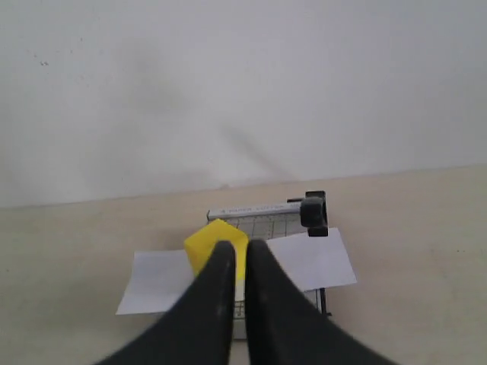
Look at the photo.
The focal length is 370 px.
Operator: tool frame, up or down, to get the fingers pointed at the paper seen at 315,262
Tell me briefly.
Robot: Move down.
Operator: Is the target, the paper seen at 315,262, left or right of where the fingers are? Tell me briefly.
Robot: Right for the paper seen at 315,262.
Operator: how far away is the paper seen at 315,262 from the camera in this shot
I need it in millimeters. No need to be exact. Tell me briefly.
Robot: 490mm, roughly.
